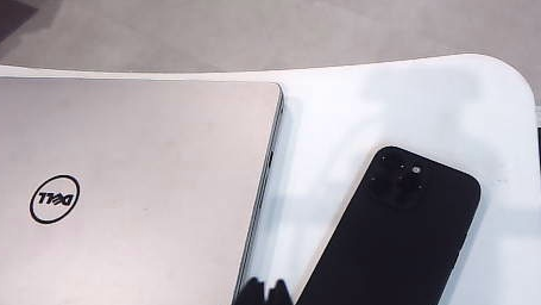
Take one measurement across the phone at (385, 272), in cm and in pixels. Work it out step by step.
Actual size ≈ 7.9 cm
Edges: (325, 247), (440, 296)
Apparent size = √((440 − 325)² + (296 − 247)²) = 125 px
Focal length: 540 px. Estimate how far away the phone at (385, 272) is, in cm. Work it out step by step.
Distance = focal length × actual size ÷ apparent size = 540 × 7.9 ÷ 125 = 34.1 cm
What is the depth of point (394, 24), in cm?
139.0
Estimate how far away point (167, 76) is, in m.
0.475
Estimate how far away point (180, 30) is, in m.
1.522
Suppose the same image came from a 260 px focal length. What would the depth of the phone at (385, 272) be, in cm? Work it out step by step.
Distance = focal length × actual size ÷ apparent size = 260 × 7.9 ÷ 125 = 16.4 cm
